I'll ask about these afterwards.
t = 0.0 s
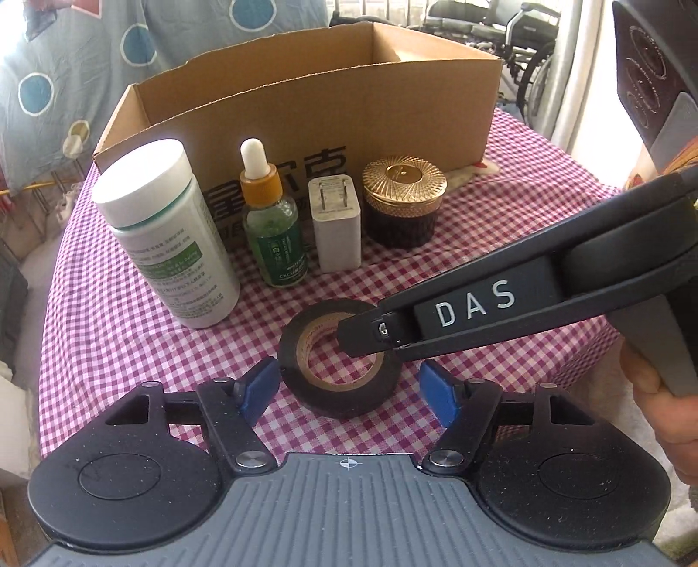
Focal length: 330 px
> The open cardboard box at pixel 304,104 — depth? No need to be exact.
165 mm
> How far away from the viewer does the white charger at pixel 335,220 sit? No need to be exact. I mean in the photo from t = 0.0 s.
170 mm
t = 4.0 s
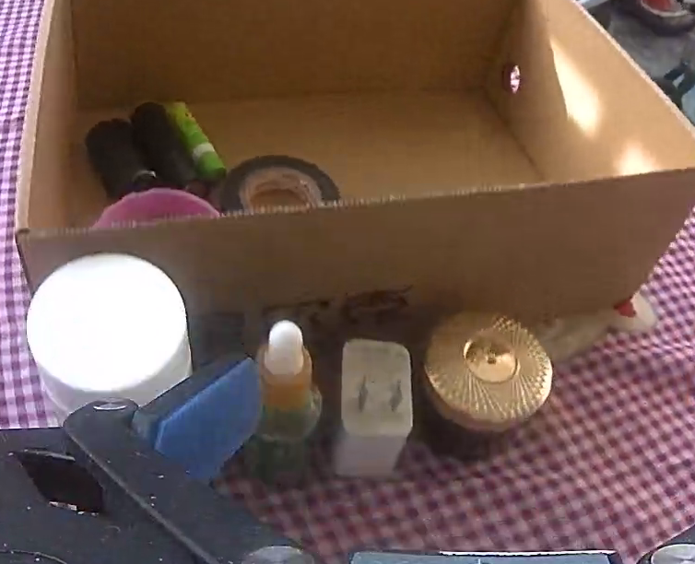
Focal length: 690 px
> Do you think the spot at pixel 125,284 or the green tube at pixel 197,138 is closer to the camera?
the spot at pixel 125,284
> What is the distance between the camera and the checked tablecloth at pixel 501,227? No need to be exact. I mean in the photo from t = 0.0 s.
226 mm
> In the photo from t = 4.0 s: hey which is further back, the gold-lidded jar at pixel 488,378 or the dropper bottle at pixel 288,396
the gold-lidded jar
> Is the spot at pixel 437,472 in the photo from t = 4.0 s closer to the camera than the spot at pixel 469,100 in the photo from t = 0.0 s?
no
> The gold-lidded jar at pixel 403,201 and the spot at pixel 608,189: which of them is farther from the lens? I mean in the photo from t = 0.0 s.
the spot at pixel 608,189
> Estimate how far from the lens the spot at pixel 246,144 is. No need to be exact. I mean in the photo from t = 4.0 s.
395 mm
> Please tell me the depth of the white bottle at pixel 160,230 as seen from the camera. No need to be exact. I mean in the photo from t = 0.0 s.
124 mm
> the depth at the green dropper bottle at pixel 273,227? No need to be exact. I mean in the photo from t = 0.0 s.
160 mm
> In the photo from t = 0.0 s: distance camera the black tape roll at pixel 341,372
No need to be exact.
161 mm
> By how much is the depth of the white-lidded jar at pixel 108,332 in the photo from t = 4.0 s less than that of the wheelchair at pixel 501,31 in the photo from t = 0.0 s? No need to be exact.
634 mm
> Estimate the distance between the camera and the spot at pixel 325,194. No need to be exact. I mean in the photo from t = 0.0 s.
182 mm
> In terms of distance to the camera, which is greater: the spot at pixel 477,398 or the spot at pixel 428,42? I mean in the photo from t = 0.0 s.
the spot at pixel 428,42
